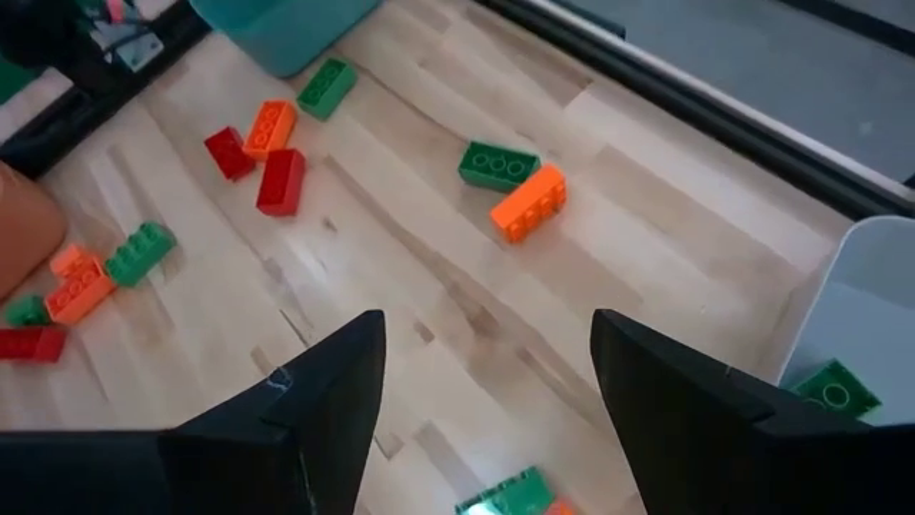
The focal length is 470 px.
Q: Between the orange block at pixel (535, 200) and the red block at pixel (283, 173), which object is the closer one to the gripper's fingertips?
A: The orange block
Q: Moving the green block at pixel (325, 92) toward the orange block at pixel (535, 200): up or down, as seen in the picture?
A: Down
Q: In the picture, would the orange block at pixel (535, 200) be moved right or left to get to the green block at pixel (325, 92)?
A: Left
